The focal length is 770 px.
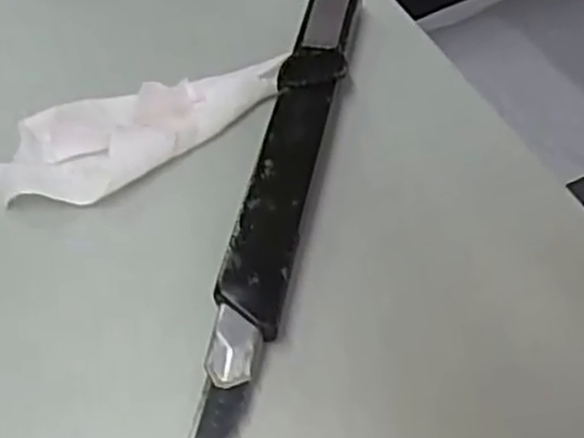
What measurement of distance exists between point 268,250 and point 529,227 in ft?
0.202

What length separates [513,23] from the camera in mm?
903

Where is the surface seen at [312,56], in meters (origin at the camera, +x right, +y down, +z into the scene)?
(0.006, -0.045, 0.212)

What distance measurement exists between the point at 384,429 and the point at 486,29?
2.670 ft

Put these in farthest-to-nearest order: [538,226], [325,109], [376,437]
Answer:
1. [325,109]
2. [538,226]
3. [376,437]

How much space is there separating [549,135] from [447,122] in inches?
23.74

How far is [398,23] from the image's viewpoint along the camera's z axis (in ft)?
0.784

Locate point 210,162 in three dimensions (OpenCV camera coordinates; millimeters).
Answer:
(-22, -15, 204)

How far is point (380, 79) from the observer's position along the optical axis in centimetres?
22.1

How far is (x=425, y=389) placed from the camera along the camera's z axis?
152 millimetres

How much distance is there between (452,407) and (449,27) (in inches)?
31.62

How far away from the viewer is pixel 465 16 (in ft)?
2.967

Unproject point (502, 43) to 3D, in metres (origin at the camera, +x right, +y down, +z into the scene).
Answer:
(0.236, -0.197, 0.877)

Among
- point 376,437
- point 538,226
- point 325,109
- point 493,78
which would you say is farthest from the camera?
point 493,78

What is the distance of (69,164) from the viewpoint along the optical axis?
20.2cm

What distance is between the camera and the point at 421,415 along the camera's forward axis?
0.488 ft

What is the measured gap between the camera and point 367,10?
24.0 cm

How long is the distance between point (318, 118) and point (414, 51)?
0.049 metres

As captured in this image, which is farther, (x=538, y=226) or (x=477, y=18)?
(x=477, y=18)

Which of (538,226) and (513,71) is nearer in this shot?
(538,226)

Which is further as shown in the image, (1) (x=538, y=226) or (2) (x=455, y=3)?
(2) (x=455, y=3)

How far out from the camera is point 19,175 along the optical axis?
0.199 meters

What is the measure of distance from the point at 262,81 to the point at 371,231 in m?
0.061
